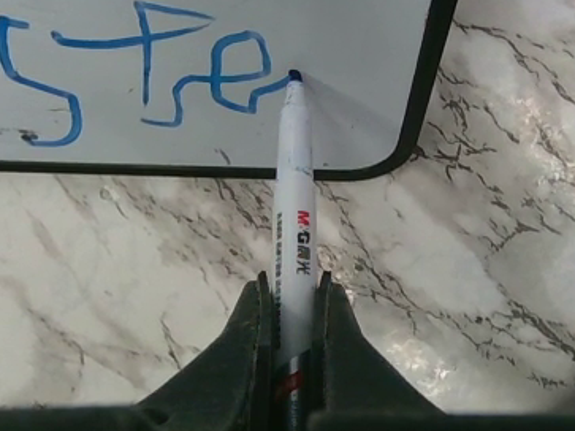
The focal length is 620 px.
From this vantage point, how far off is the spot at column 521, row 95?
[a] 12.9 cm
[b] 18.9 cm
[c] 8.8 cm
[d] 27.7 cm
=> [b] 18.9 cm
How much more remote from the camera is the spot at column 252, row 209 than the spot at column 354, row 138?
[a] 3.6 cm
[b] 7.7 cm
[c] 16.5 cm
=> [a] 3.6 cm
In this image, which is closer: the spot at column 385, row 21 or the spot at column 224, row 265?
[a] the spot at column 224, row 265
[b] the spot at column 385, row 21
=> [b] the spot at column 385, row 21
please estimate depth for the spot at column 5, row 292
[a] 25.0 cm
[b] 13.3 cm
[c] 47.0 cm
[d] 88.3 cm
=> [a] 25.0 cm
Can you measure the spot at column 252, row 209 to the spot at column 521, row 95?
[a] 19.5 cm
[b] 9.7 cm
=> [b] 9.7 cm
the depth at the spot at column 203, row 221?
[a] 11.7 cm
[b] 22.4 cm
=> [b] 22.4 cm
